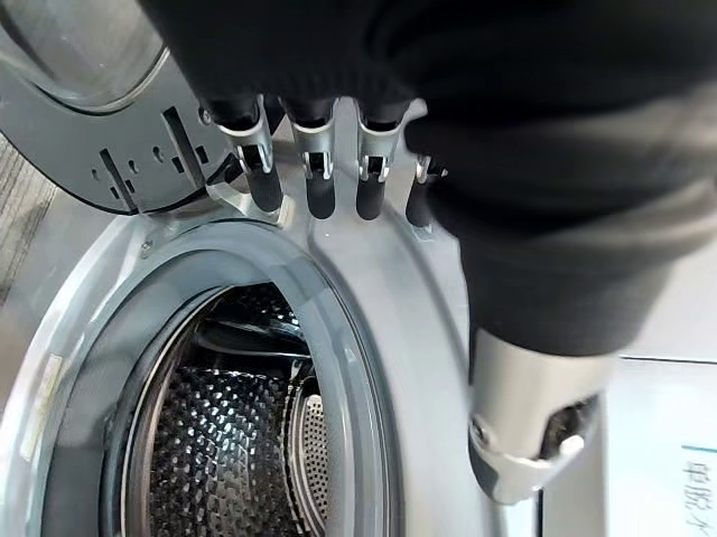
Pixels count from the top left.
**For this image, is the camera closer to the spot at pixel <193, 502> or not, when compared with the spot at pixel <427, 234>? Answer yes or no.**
no

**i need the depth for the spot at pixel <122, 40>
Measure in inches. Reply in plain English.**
I'd say 8.9 in.

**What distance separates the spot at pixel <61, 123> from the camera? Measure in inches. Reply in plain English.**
Maybe 11.2 in.

